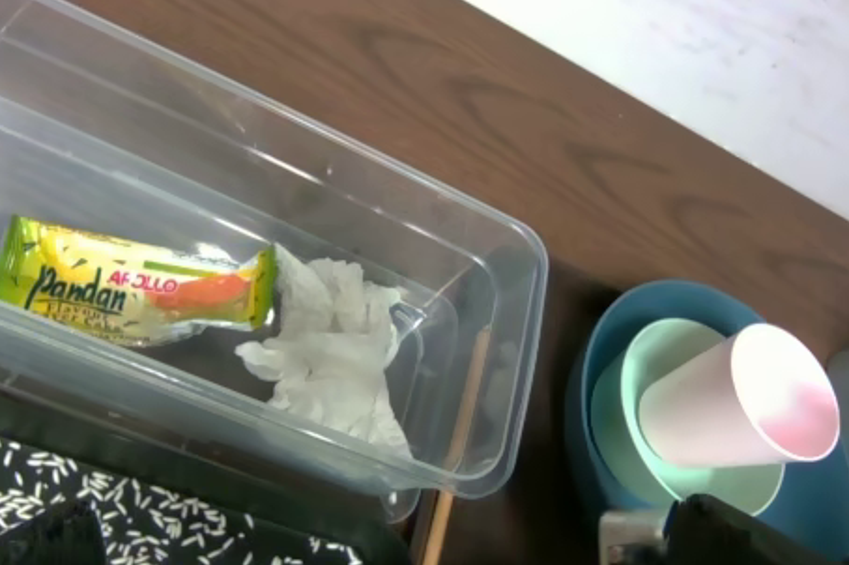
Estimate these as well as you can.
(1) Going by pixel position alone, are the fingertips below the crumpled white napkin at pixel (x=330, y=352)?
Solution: yes
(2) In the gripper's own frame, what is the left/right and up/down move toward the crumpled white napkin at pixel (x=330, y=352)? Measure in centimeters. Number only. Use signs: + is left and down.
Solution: [2.5, 7.3]
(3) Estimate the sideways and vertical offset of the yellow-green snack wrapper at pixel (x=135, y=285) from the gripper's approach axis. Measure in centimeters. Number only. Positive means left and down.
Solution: [12.4, 4.8]
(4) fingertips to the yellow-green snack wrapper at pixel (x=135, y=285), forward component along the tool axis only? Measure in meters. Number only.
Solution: 0.209
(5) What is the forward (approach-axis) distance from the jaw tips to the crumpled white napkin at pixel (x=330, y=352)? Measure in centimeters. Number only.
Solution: 18.5
